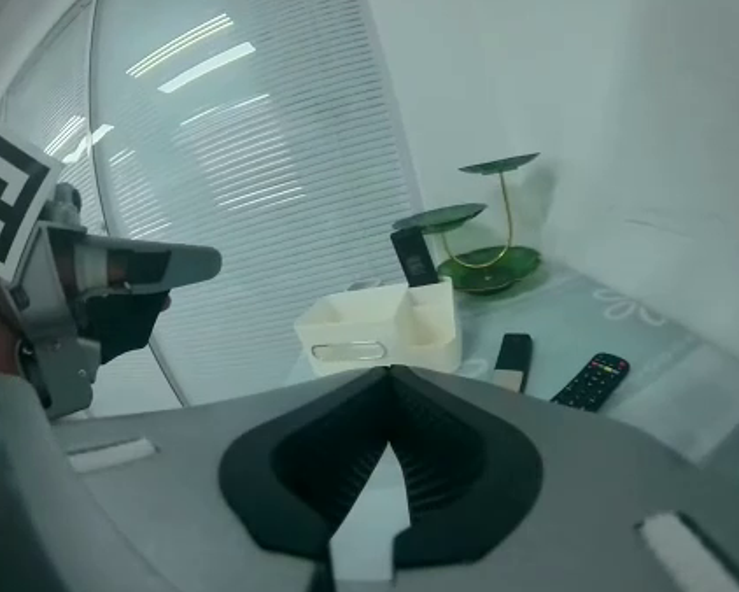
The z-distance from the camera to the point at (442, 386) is 3.8 inches.
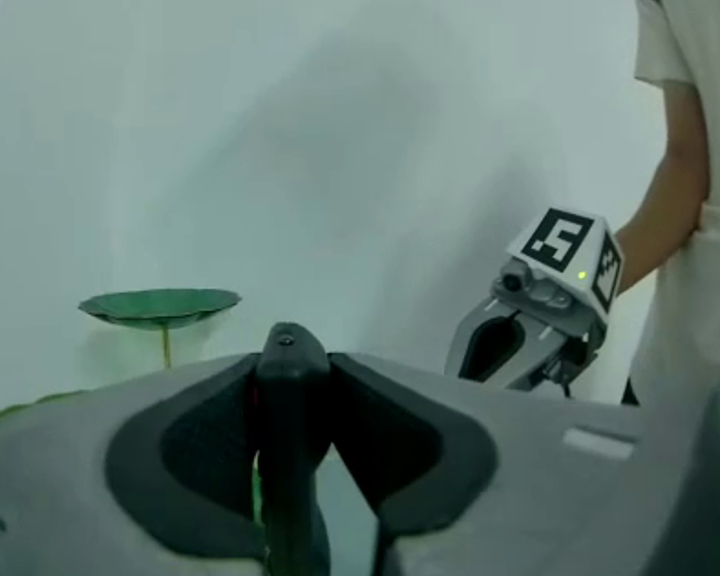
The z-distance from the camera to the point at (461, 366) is 9.6 inches.
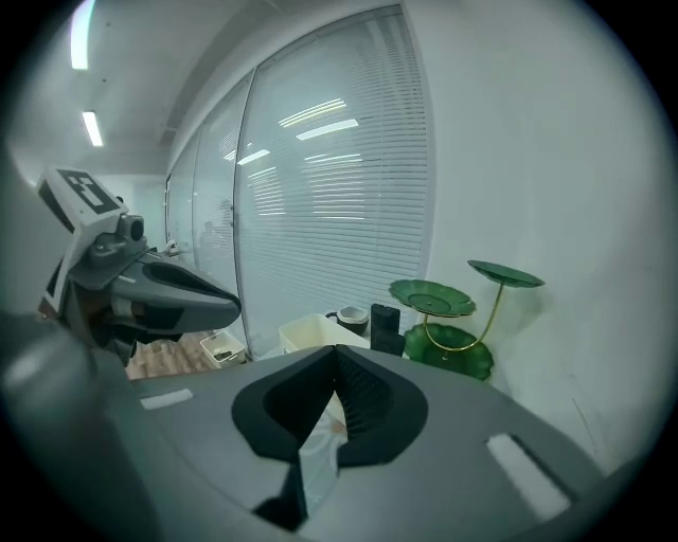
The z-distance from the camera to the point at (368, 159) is 19.4 inches.
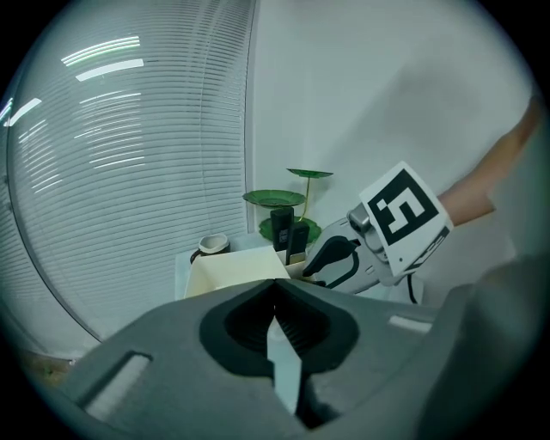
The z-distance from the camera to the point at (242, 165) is 18.7 inches.
